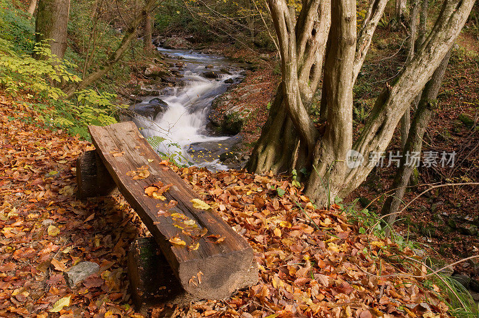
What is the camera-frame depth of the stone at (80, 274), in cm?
254.1
